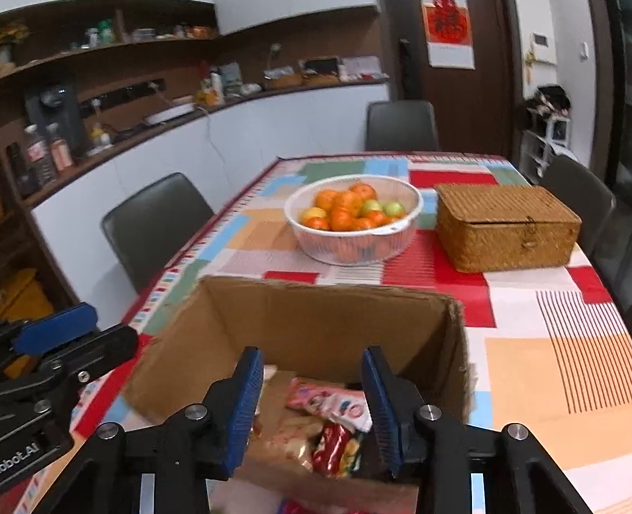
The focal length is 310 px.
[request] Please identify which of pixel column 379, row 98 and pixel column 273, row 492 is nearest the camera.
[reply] Pixel column 273, row 492.
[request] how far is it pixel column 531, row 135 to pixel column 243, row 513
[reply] 232 cm.
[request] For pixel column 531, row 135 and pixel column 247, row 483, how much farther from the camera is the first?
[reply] 134 cm.
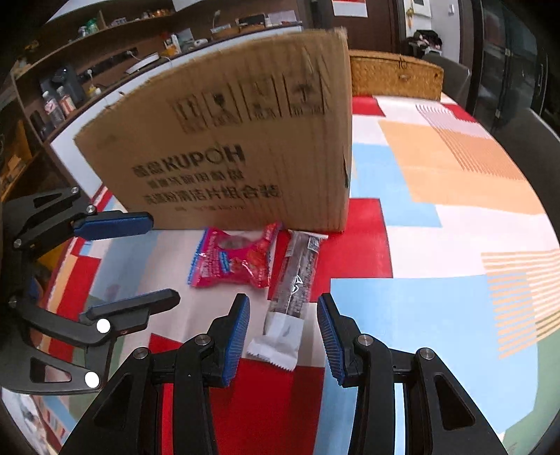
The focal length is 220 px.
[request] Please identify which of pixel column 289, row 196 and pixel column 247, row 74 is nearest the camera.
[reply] Pixel column 247, row 74.
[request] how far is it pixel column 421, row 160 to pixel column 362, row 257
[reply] 17 cm.
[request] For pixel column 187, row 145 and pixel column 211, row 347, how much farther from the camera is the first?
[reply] 4 cm.
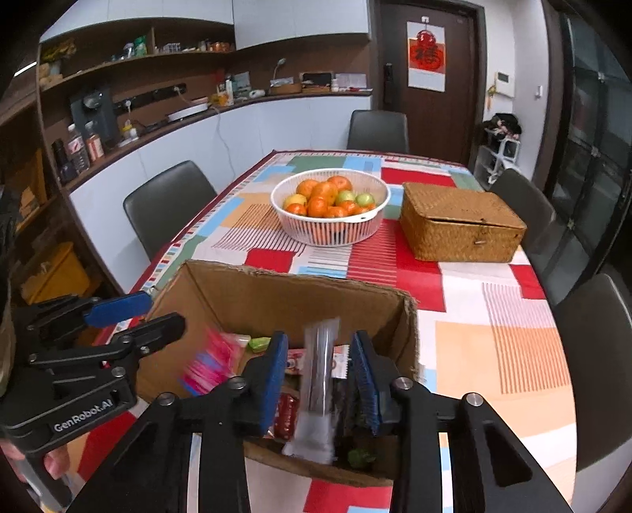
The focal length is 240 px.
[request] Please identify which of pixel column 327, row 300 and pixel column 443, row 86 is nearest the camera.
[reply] Pixel column 327, row 300.
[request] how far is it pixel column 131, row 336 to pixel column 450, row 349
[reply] 35 cm.
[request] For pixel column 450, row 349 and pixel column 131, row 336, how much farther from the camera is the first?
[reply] 20 cm.
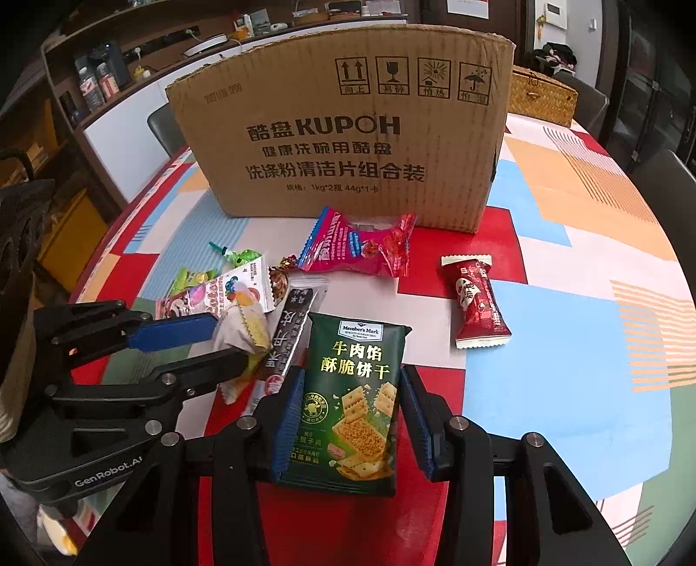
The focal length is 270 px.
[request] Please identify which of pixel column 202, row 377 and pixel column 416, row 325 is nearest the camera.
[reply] Pixel column 202, row 377.
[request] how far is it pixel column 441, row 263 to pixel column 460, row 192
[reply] 5 cm.
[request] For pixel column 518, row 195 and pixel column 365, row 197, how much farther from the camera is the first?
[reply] 3 cm.
